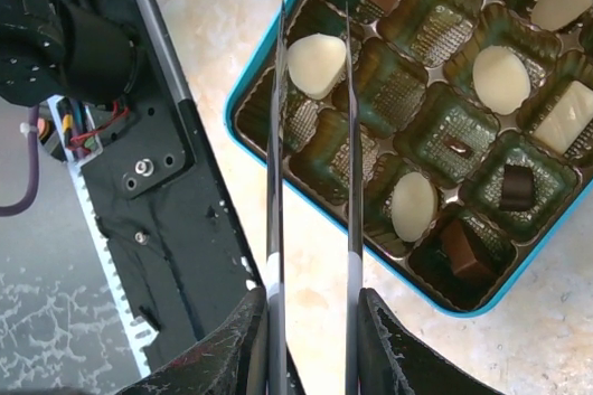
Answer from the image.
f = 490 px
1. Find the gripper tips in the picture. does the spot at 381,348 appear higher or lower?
Lower
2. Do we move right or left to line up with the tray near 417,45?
Right
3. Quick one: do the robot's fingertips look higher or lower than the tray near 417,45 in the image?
Lower
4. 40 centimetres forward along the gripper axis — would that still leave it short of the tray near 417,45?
No
